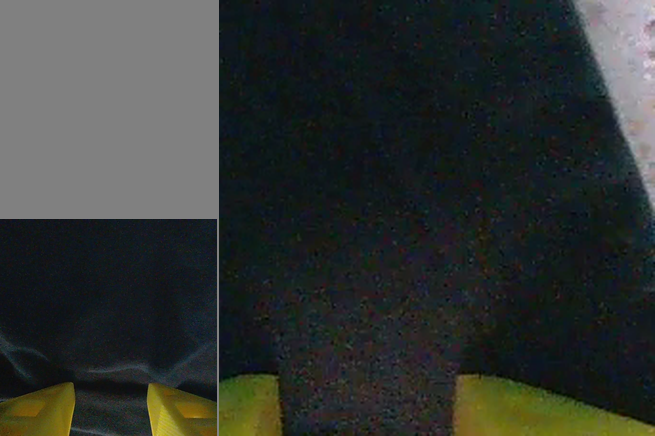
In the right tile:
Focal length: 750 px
What's the range from the camera to pixel (304, 366) in centimeters? Digits only.
9.7
Judge whether pixel (612, 144) lies more than 4.6 centimeters away from the camera. (yes/no)
yes
camera to pixel (495, 354) distance pls
[centimeters] Digits only.
9.6
How far off is pixel (550, 272) from pixel (495, 354) in centimeters? Digits only.
1.5
Pixel (382, 421) is how far from the camera in centimeters? Digits only.
10.5
